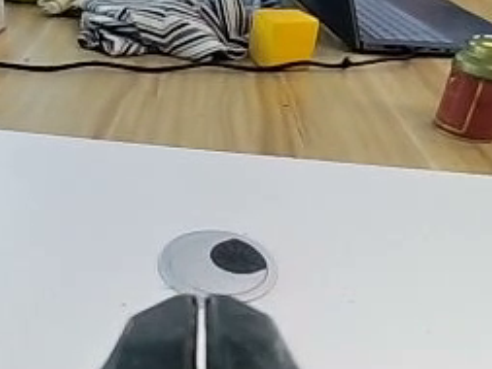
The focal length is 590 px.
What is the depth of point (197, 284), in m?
0.277
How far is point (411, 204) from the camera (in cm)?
35.4
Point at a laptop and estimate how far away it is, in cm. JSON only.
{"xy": [384, 20], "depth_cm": 70.9}
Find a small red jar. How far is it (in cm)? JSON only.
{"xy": [487, 72], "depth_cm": 43.8}
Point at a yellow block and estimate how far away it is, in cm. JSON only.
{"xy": [282, 33], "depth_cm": 55.4}
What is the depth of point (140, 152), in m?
0.374
